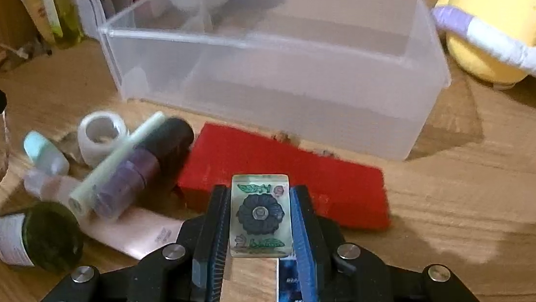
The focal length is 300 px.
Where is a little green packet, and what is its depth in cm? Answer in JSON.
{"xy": [260, 220], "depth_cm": 11.8}
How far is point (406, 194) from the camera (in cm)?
17.6
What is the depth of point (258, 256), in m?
0.112
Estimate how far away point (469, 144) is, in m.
0.202
